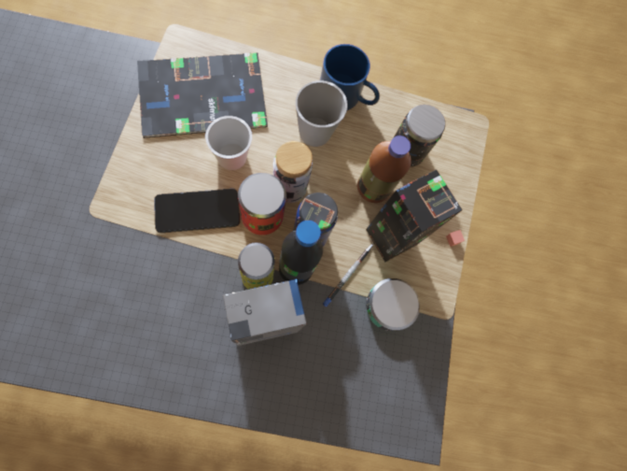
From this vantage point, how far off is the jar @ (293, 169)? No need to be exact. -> 72 centimetres
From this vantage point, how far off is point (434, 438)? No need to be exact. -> 76 centimetres
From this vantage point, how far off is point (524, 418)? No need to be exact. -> 162 centimetres
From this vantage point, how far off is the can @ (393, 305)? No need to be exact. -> 77 centimetres
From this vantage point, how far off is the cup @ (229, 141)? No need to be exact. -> 85 centimetres
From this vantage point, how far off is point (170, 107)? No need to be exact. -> 85 centimetres
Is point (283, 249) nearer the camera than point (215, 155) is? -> yes
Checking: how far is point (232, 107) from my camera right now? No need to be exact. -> 87 centimetres
